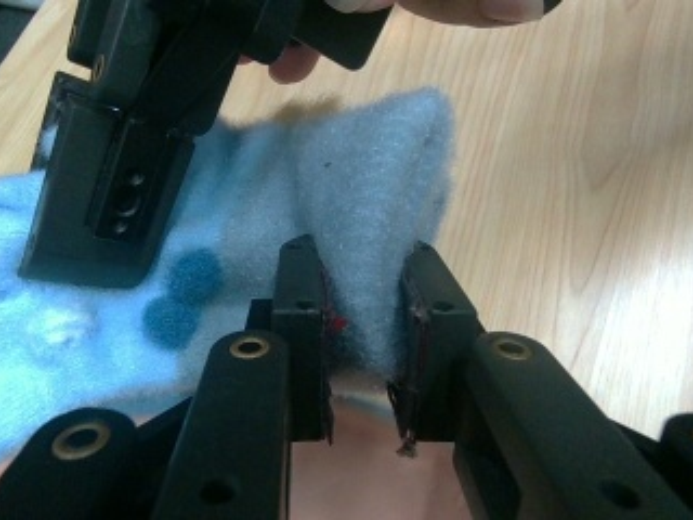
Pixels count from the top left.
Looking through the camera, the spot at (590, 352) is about 223 mm away.
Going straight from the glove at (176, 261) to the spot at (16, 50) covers 436 mm.
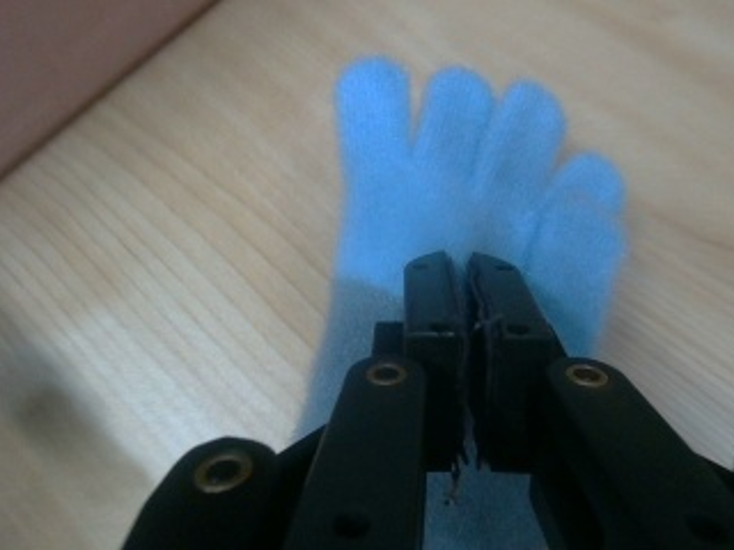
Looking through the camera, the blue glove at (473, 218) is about 152 mm away.
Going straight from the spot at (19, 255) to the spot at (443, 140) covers 149 mm.
